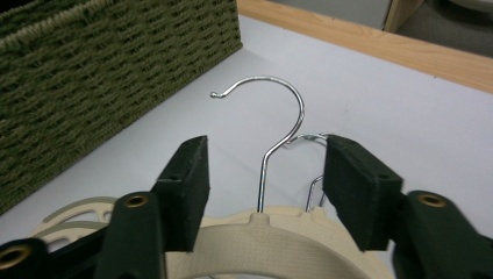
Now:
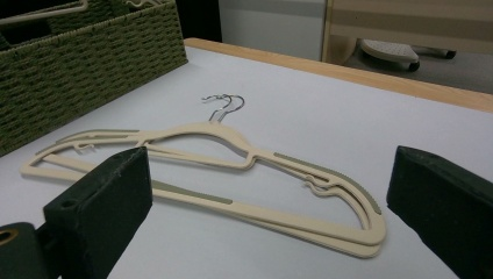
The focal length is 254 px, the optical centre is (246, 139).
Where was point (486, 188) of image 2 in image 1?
on the gripper
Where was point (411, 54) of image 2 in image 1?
out of view
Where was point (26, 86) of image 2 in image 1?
out of view
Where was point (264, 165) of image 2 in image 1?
out of view
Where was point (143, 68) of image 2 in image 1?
[176, 67]
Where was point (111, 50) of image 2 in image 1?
[122, 46]
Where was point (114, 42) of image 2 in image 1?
[127, 31]
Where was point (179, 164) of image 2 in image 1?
out of view
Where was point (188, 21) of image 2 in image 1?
out of view
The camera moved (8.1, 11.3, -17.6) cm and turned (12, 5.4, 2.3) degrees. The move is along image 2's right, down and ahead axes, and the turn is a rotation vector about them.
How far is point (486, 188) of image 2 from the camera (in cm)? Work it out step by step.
Match in image 1: it moves with the camera, so can't triangulate
Depth: about 6.3 cm
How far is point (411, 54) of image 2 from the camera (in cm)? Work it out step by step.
Match in image 1: out of view, so can't triangulate
Depth: about 161.9 cm
